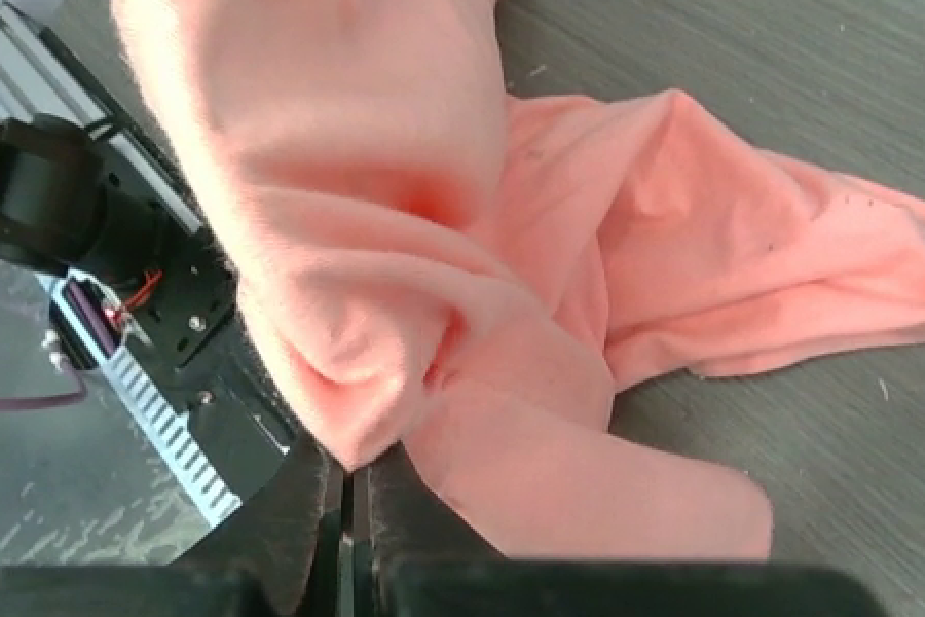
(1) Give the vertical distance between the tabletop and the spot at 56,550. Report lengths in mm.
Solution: 0 millimeters.
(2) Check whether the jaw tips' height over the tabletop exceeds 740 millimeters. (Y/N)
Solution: N.
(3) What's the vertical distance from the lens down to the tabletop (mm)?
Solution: 428 millimeters.
